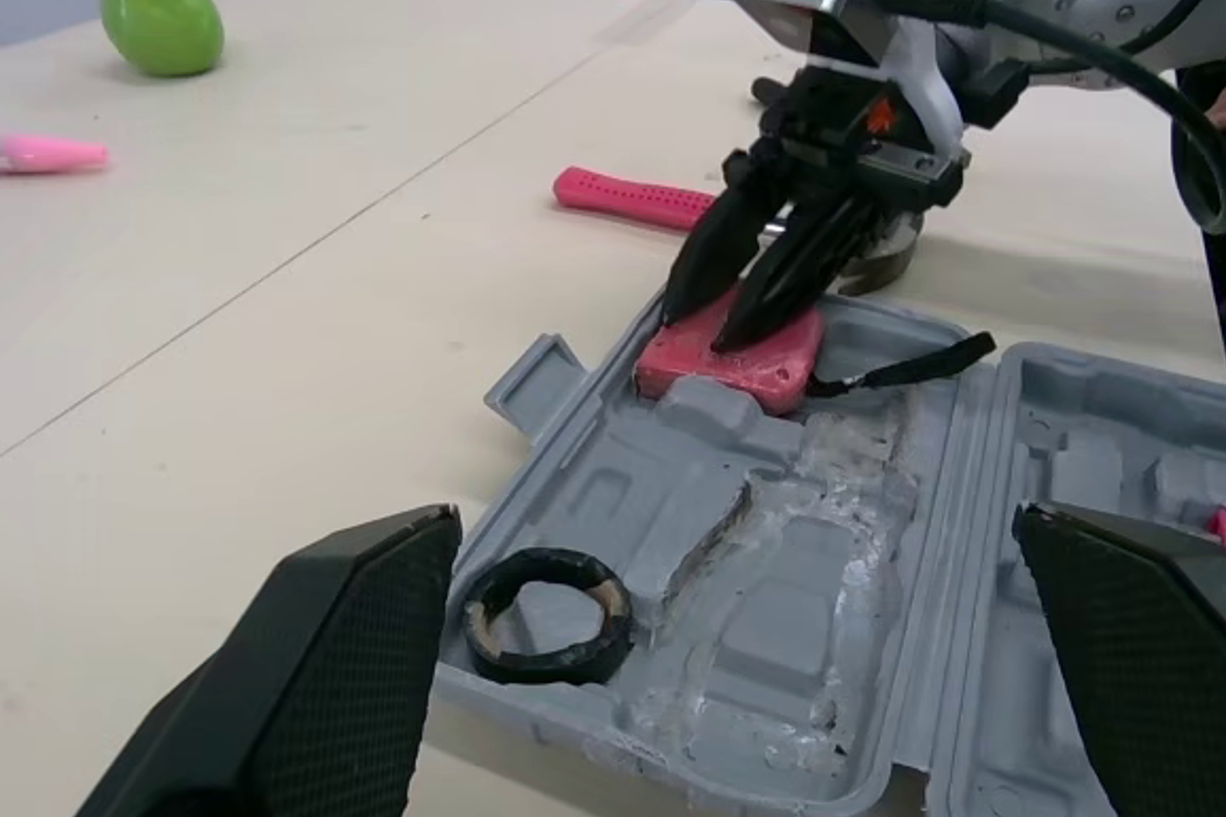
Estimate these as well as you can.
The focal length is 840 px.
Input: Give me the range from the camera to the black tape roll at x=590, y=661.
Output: 7.9 in
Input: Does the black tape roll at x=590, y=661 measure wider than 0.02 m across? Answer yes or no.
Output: Yes
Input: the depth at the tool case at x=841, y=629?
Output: 8.6 in
